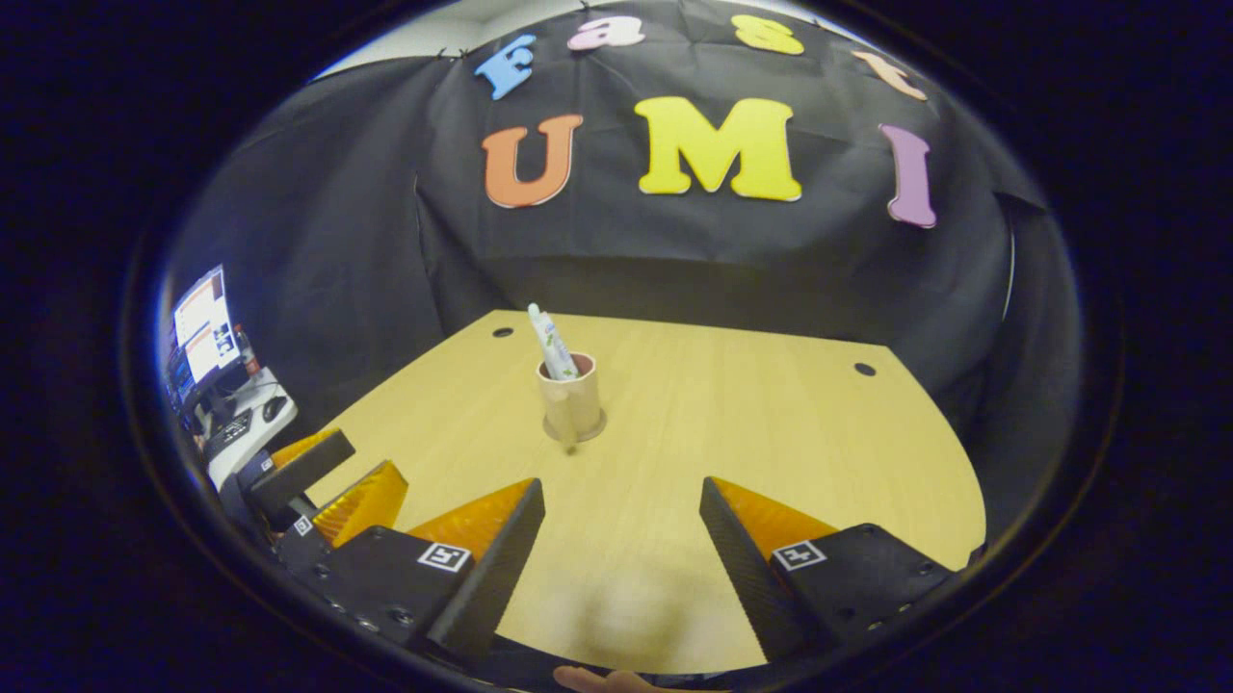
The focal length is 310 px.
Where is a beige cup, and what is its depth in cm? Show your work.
Position in the image: (575, 420)
Edges: (544, 405), (598, 396)
Span in pixels = √((598 - 544)² + (405 - 396)²) = 55 px
Physical span ≈ 6.9 cm
Distance from the camera = focal length · physical span / span in pixels = 310 · 6.9 / 55 = 38.9 cm
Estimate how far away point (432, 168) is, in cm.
64.1
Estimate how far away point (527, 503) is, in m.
0.116
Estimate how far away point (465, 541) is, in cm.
8.0
